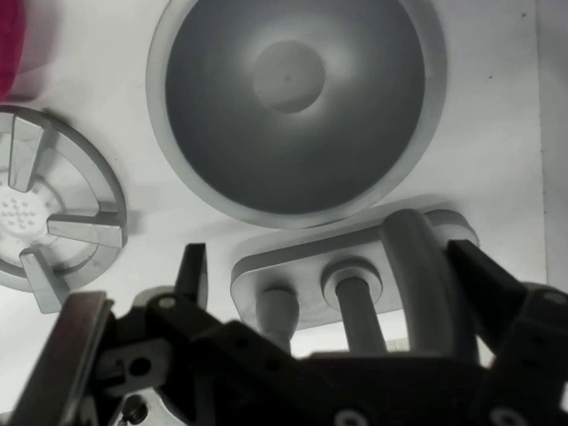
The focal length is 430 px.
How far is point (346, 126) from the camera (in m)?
0.247
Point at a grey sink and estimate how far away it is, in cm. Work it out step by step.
Position in the image: (296, 172)
Edges: (149, 114), (441, 114)
Size in the image = 441 − 149 = 292 px
Real size ≈ 16.0 cm
Distance = focal length × real size ÷ size in the image = 430 × 16.0 ÷ 292 = 23.6 cm
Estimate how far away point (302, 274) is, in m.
0.278
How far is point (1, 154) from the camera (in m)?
0.258
